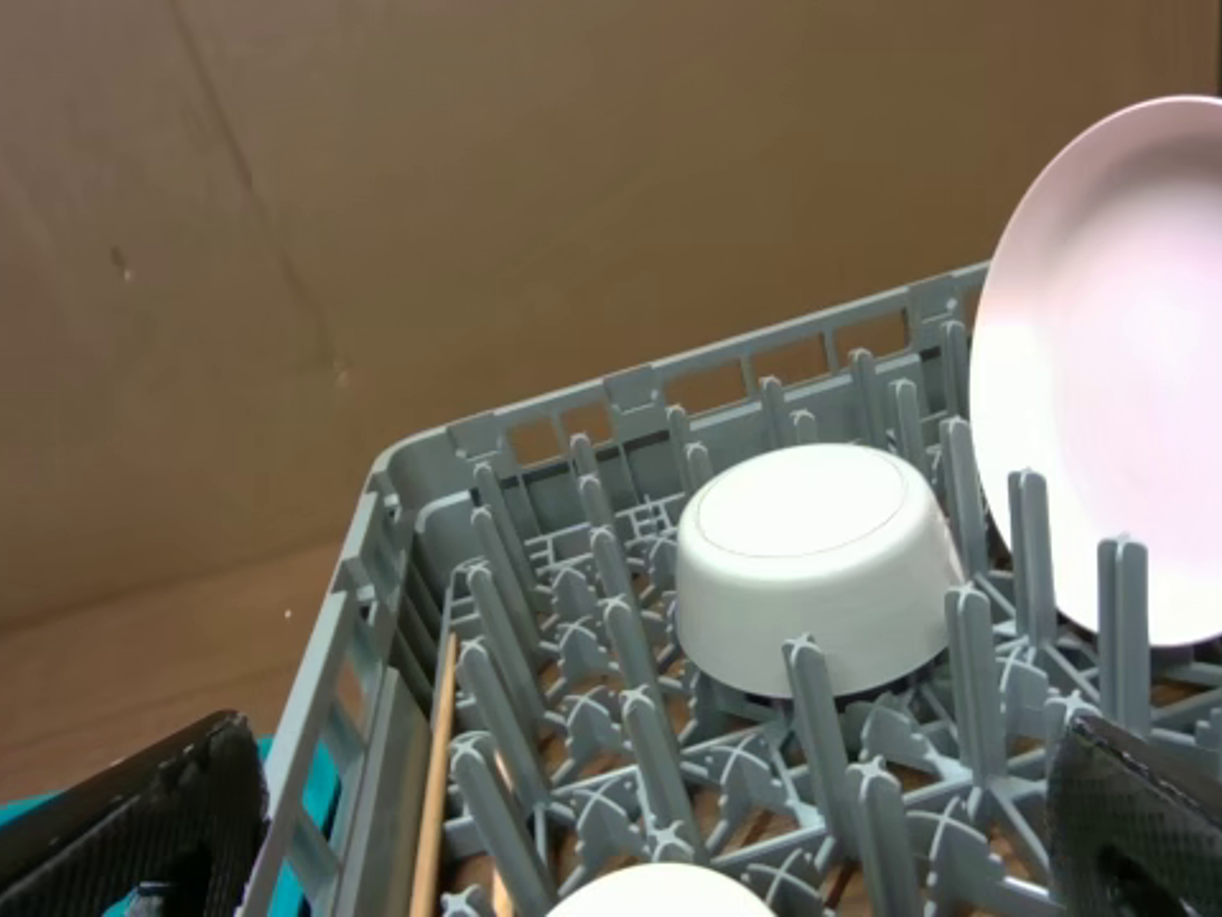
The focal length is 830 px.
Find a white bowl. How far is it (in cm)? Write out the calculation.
Position in the image: (815, 543)
Edge pixels: (678, 570), (961, 570)
Size in the image = 961 - 678 = 283 px
True size ≈ 10.2 cm
Distance = focal length * true size / size in the image = 830 * 10.2 / 283 = 29.9 cm
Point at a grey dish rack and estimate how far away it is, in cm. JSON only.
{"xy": [510, 556], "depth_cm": 46.1}
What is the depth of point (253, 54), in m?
0.494
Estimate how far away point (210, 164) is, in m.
0.516
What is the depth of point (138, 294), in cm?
54.4
